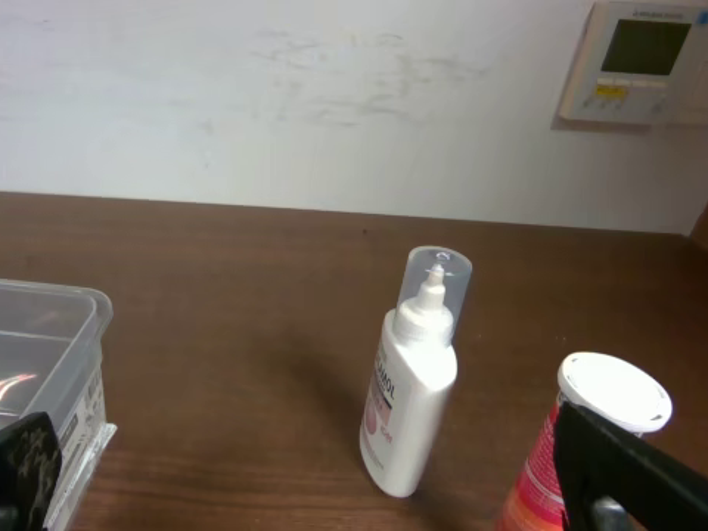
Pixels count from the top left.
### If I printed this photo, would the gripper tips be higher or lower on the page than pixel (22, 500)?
Higher.

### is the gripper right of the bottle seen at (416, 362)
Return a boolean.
False

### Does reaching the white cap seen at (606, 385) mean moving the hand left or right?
Right.

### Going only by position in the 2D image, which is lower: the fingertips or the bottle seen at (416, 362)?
The fingertips.

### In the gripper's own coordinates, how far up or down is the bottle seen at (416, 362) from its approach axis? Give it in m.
0.066 m down.

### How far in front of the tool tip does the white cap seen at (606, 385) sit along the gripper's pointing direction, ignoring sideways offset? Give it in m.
0.060 m.

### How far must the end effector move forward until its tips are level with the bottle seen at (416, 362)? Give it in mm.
116 mm.

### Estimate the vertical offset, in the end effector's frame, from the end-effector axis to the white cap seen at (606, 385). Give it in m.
0.035 m down.

